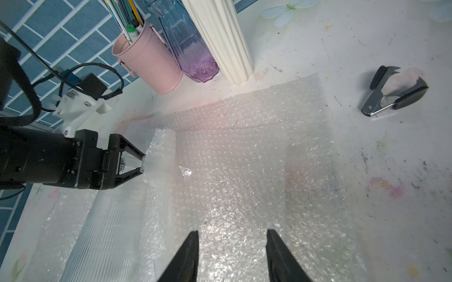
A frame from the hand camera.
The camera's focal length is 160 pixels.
Seen through the front of a slide of this image, which side holds the pink cup, left or right?
=> Left
If the pink cup slid straight away from the gripper, which way would it move across this image, left or right?
=> Left
